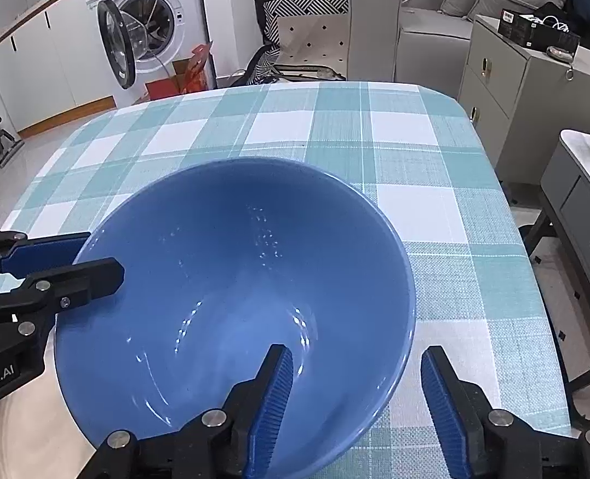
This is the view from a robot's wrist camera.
Point to a big blue bowl. -> (231, 303)
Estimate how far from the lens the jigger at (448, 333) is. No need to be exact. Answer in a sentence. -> I can't tell, because I don't see any jigger.
